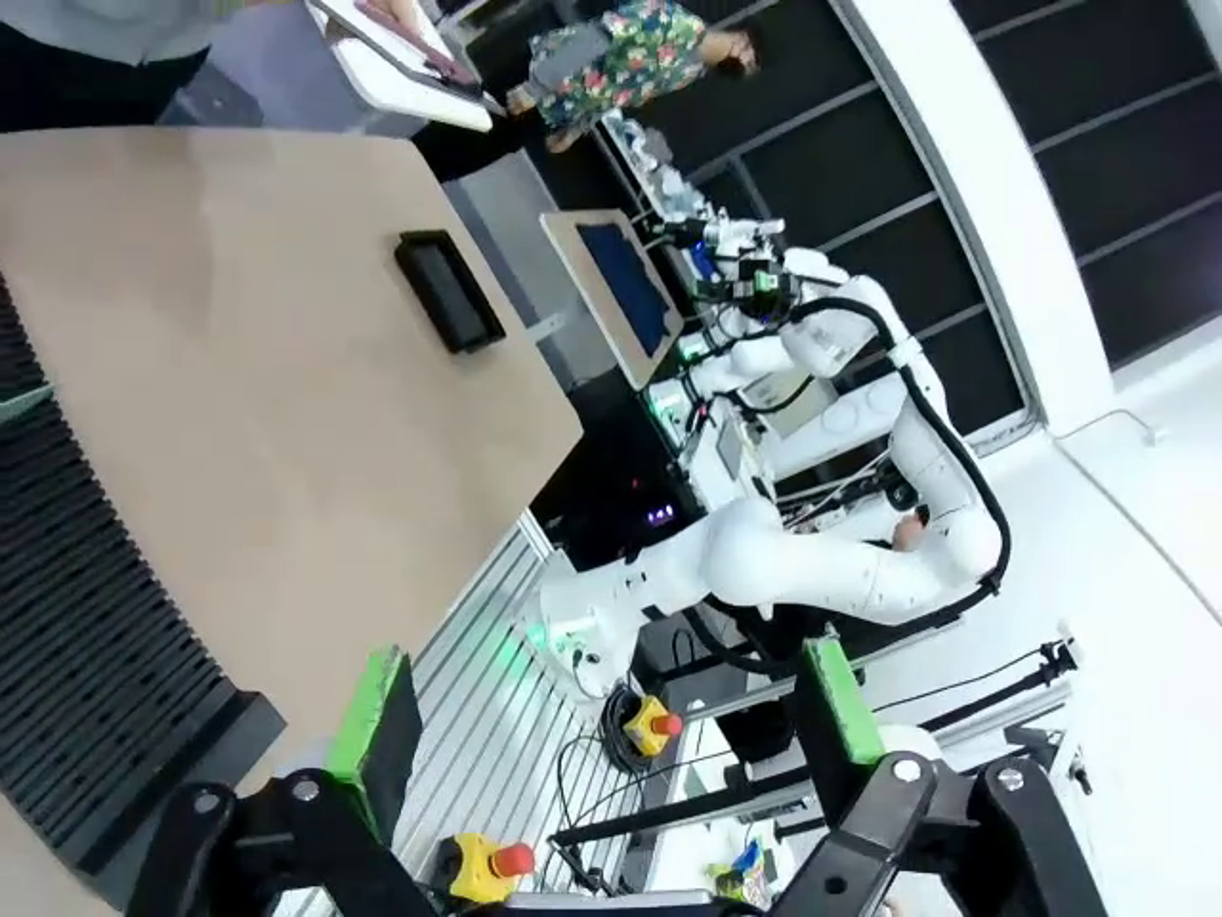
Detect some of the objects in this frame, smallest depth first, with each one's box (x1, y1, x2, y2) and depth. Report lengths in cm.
black ribbed plastic rack: [0, 279, 284, 909], 31.3 cm
dark blue cloth: [579, 224, 668, 355], 238.3 cm

